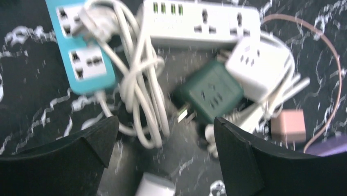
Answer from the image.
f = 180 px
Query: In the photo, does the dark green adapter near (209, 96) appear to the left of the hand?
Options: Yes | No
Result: No
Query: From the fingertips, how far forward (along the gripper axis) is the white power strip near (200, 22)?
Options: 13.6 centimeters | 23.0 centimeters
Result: 13.6 centimeters
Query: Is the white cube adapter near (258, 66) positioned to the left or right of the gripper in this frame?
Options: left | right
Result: right
